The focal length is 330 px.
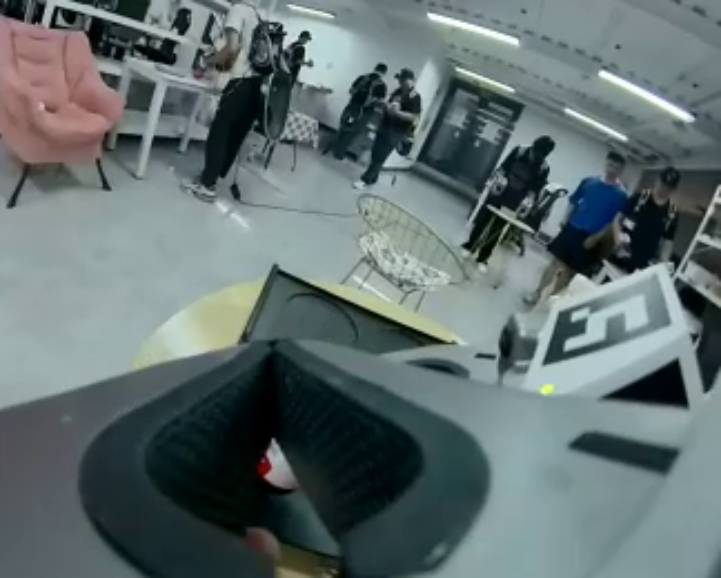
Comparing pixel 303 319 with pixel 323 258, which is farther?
pixel 323 258

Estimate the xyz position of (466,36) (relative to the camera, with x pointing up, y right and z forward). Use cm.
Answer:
(357.4, 184.3, 419.2)

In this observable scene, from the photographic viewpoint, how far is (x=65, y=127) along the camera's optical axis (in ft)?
3.377

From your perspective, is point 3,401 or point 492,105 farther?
point 492,105

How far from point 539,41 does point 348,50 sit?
2.723 meters

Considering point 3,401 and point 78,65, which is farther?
point 78,65

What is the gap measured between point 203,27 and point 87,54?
328.7 cm

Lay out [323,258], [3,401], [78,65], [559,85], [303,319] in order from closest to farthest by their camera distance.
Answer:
[303,319]
[3,401]
[78,65]
[323,258]
[559,85]

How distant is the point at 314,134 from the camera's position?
3.314 m

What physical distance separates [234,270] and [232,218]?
533 mm

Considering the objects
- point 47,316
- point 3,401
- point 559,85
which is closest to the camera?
point 3,401

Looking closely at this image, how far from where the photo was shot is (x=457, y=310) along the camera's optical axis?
2606 mm

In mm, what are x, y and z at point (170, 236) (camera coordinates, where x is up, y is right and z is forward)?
(230, -981, 1560)

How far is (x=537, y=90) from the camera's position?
4.631 meters

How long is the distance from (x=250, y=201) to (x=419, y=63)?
11.890 ft

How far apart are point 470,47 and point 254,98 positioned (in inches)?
169.42

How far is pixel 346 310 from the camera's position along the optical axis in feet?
1.322

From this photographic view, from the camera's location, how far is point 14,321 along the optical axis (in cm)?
77.9

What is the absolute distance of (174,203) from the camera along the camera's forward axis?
1.802 metres

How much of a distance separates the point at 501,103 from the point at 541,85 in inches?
29.33

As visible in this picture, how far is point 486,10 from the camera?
10.729 feet

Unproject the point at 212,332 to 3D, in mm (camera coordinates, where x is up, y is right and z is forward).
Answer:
(-59, -172, 388)

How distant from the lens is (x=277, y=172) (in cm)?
318.0
